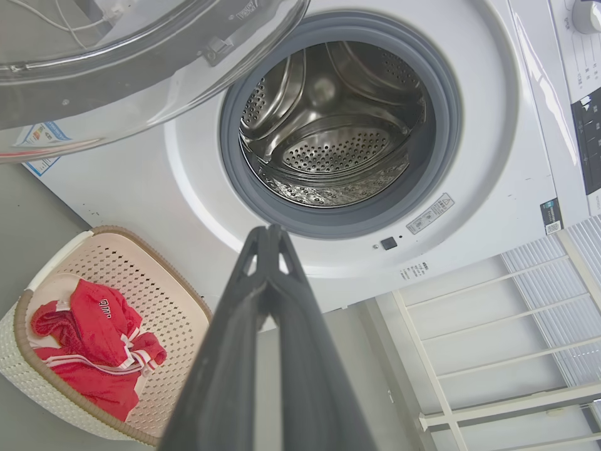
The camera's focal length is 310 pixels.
Q1. the depth at the open drum at (332, 132)? Tell me briefly.
A1. Estimated at 79.0cm.

Q2. the depth at the surface at (430, 208)? Tell me briefly.
A2. Estimated at 51.2cm.

Q3. the depth at the surface at (390, 284)? Tell me briefly.
A3. Estimated at 58.7cm.

Q4. the depth at the surface at (369, 123)? Tell me briefly.
A4. Estimated at 75.9cm.

Q5. the depth at the surface at (105, 207)? Tell me briefly.
A5. Estimated at 51.4cm.

Q6. the depth at the surface at (141, 224)? Tell me briefly.
A6. Estimated at 53.2cm.

Q7. Checking: how far is the surface at (404, 351) from my camera right now? Tell me briefly.
A7. Estimated at 183.4cm.

Q8. How far from the camera would you say the surface at (124, 250) is? Tell me briefly.
A8. It's roughly 49.0cm from the lens.

